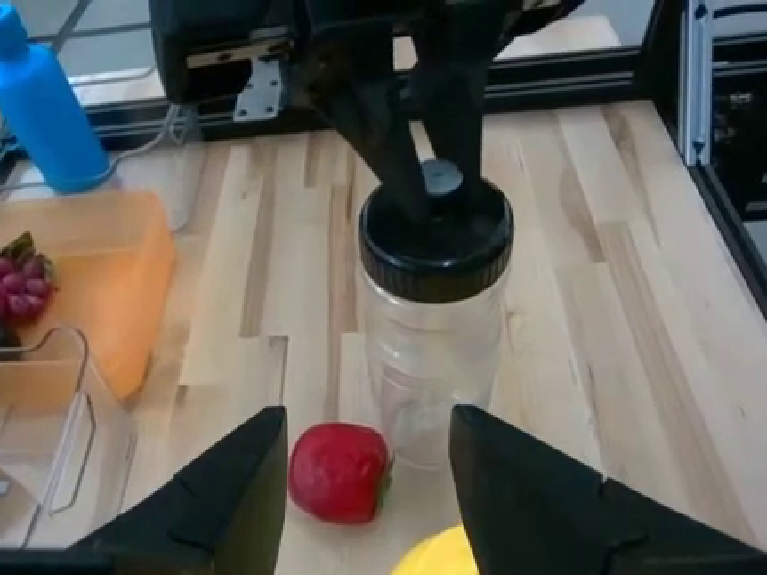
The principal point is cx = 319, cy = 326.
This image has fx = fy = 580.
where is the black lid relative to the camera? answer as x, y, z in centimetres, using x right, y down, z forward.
4.6, -2.7, 23.1
